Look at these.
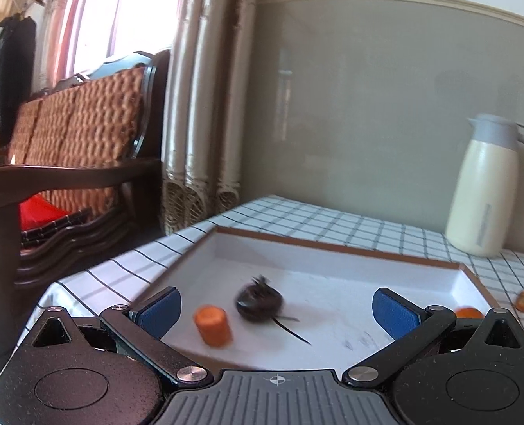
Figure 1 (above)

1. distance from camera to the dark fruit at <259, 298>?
25cm.
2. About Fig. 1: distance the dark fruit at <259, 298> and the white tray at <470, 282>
25cm.
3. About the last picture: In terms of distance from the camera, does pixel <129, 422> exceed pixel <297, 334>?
No.
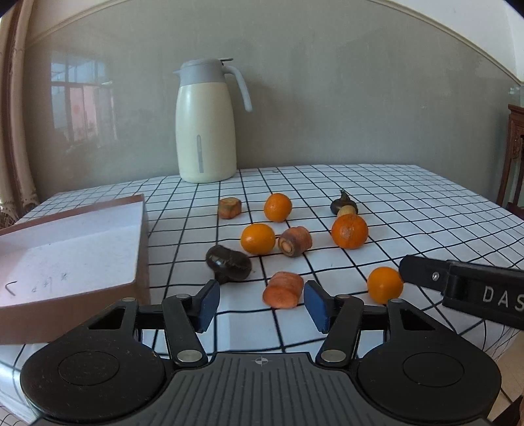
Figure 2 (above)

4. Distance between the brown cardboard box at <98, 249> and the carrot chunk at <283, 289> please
24cm.
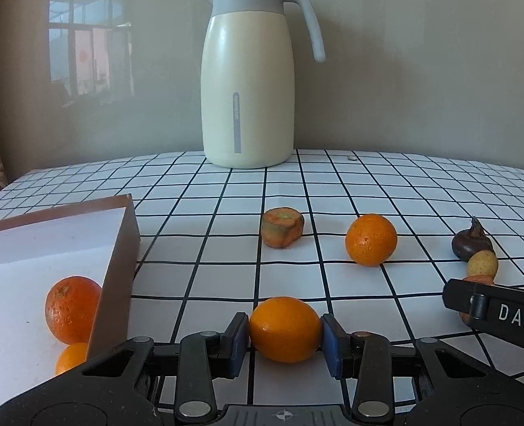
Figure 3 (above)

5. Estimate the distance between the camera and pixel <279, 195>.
33cm.
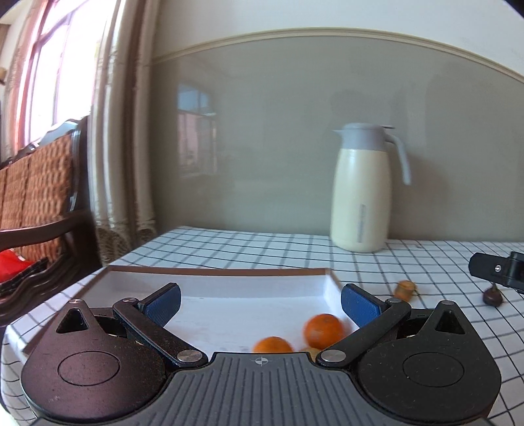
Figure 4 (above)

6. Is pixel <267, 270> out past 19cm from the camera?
Yes.
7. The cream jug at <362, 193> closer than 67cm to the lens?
Yes.
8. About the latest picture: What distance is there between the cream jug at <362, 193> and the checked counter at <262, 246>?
24cm.
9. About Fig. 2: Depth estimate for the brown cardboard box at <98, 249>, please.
26cm.
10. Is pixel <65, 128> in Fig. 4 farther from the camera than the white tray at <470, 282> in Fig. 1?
Yes.
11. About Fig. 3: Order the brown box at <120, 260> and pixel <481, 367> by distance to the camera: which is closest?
Pixel <481, 367>.
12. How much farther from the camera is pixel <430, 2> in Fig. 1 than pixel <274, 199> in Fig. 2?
14cm.
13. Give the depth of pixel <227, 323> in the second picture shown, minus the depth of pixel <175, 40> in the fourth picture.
-40cm.
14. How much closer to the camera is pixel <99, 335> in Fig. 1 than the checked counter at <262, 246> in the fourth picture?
45cm.
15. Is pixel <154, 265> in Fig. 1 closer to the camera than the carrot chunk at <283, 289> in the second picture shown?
No.
